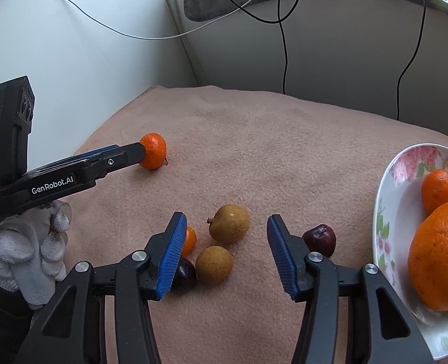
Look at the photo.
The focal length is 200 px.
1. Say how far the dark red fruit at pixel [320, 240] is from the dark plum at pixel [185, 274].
about 9.0 cm
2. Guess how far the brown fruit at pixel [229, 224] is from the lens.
about 13.4 cm
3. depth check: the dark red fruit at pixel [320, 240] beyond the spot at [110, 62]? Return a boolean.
false
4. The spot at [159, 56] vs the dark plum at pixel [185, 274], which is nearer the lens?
the dark plum at pixel [185, 274]
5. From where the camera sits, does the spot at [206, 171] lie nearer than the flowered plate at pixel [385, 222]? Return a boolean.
false
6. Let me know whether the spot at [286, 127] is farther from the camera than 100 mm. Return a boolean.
true
